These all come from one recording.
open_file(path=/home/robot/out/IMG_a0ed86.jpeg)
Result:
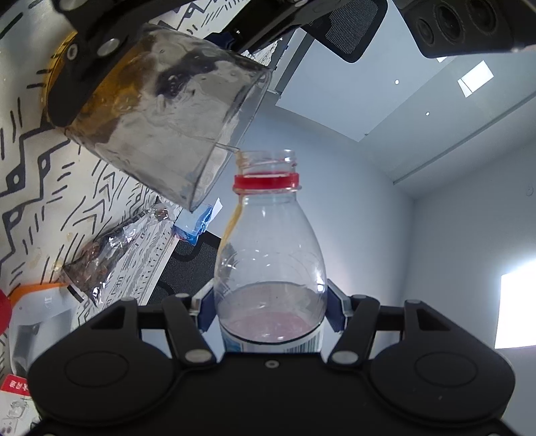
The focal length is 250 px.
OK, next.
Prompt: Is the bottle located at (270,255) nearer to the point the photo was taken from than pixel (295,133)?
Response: yes

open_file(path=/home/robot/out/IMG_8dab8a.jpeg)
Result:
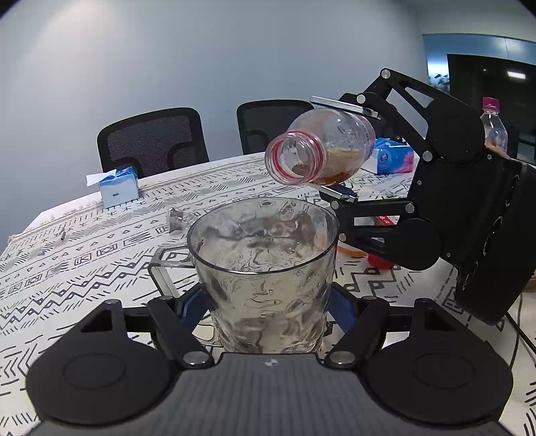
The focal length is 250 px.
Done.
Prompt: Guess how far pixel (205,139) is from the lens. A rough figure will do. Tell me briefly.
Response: It's about 1.6 m away.

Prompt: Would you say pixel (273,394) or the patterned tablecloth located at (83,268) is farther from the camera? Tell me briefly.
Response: The patterned tablecloth located at (83,268) is further.

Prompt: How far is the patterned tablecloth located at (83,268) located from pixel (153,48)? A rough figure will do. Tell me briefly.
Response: About 1.7 m, straight-line.

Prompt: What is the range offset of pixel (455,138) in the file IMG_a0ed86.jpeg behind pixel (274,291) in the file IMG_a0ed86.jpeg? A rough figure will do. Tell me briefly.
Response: About 1.9 m.

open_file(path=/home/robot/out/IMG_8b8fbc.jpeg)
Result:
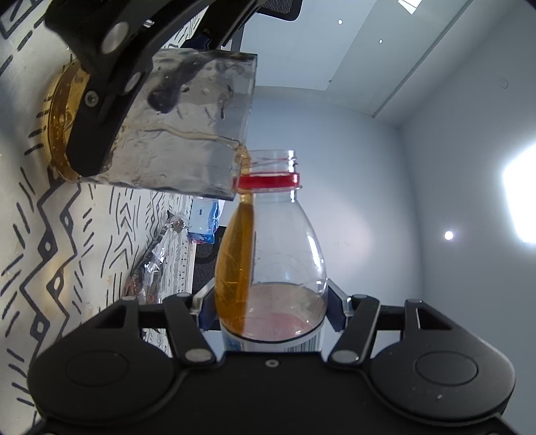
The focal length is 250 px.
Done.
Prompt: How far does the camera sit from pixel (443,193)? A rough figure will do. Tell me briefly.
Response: The depth is 2.4 m.

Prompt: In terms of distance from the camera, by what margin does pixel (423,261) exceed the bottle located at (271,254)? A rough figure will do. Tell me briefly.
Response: Pixel (423,261) sits 2.5 m further back.

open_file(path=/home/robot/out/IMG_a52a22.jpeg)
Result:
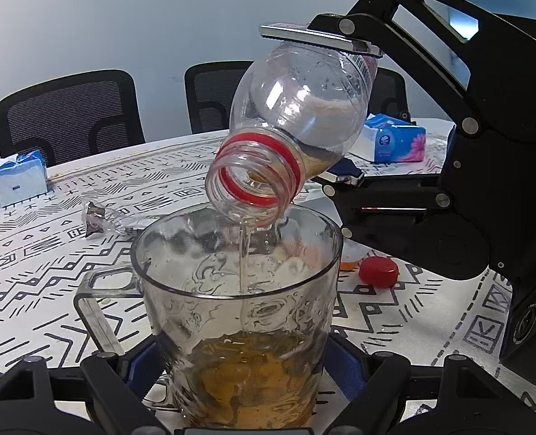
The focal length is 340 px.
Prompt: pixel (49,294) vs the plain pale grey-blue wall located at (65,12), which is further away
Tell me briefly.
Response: The plain pale grey-blue wall located at (65,12) is deeper.

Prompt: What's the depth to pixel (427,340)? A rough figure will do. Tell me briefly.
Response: Depth: 0.2 m.

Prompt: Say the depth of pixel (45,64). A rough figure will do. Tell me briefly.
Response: About 1.2 m.

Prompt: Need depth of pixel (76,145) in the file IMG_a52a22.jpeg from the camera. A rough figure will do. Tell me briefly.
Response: Somewhere near 0.9 m.

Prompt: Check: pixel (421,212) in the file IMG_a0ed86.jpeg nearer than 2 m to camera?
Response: no

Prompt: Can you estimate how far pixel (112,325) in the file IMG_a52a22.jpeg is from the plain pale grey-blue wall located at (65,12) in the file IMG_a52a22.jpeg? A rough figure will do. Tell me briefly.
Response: ~1.7 m

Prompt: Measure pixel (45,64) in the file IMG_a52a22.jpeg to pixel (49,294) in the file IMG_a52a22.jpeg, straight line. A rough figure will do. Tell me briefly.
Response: They're about 1.6 m apart.

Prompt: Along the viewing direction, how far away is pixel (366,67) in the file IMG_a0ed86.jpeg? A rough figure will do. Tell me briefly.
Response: I'd estimate 1.6 m.

